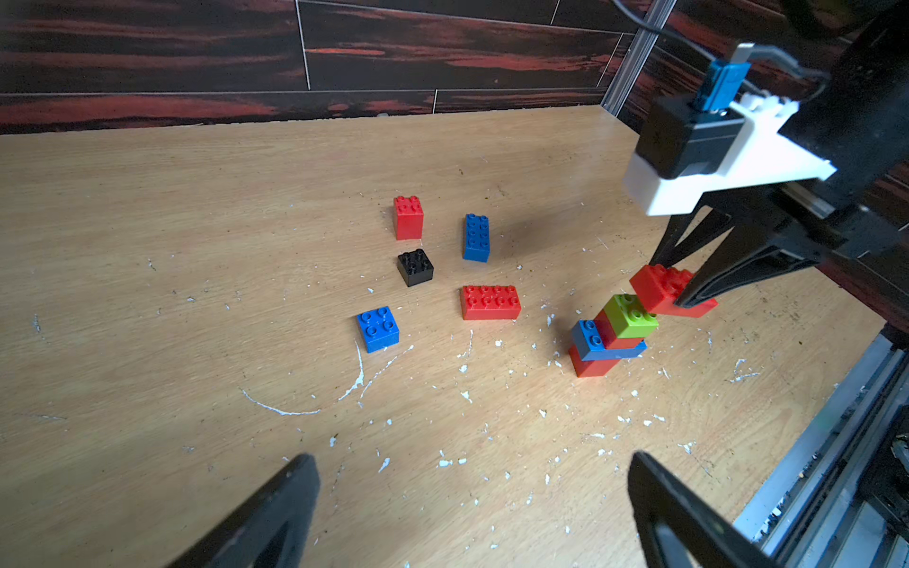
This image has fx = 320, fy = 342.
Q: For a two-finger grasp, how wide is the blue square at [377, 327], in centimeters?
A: 3.3 cm
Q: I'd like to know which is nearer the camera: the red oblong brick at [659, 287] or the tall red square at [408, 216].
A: the red oblong brick
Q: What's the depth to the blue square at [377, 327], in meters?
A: 0.303 m
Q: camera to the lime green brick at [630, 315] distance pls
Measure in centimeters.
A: 27.2 cm
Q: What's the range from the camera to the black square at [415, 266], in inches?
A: 14.0 in
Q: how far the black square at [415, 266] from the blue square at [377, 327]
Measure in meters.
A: 0.084 m
